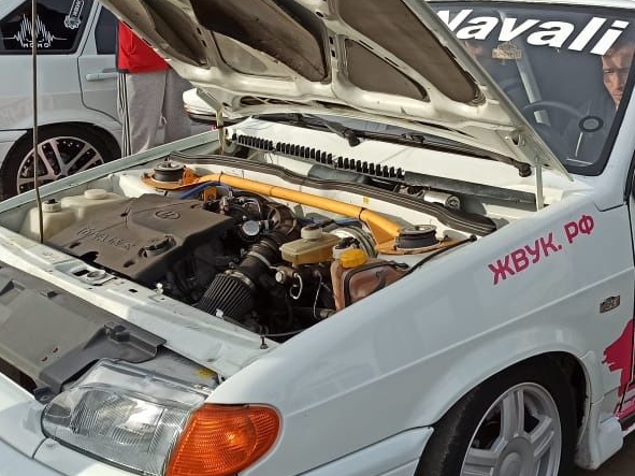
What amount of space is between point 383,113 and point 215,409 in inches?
51.8

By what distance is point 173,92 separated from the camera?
17.8 feet

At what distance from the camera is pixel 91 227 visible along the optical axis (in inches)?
117

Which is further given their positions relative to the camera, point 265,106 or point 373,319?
point 265,106

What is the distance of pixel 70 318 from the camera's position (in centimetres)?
234

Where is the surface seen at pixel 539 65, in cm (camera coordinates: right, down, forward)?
(78, -61, 291)

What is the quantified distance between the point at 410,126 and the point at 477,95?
0.48 metres

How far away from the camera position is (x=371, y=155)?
3025 mm

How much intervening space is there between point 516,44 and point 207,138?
1.47 meters

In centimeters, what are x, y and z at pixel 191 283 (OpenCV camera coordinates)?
(-37, 13, 267)

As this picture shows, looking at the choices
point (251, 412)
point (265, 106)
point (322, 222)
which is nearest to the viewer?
point (251, 412)

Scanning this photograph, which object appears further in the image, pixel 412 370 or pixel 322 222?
pixel 322 222

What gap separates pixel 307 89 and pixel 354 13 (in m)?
0.74

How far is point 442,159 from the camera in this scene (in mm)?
2839

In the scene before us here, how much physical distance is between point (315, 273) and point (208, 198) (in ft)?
2.51

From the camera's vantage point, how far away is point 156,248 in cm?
266

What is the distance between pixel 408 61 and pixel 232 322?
873mm

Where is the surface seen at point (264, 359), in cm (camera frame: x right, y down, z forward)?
(-11, 26, 192)

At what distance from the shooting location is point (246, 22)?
2950 mm

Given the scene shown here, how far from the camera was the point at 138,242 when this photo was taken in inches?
107

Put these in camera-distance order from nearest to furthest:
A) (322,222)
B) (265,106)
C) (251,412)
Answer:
(251,412)
(322,222)
(265,106)

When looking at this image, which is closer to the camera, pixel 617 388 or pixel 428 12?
pixel 428 12

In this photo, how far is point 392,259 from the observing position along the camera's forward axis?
7.75ft
